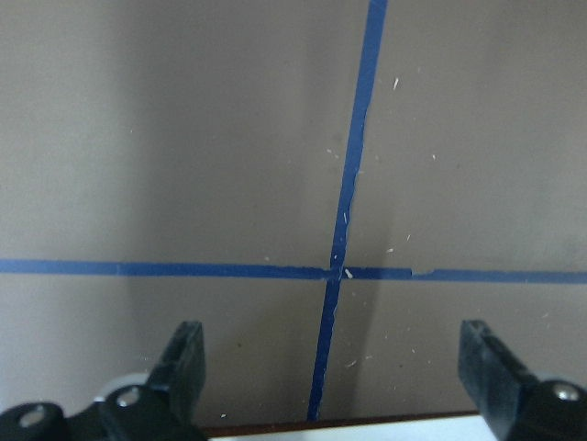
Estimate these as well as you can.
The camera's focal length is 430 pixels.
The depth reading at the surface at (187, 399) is 12.3cm.
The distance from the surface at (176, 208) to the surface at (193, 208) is 1.0cm.
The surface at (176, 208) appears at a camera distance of 26.2cm.
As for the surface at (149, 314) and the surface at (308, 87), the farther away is the surface at (149, 314).
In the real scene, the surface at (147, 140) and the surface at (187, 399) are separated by 16.4cm, point to point.
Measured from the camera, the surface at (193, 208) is 26.4cm away.
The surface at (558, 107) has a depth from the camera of 26.4cm.
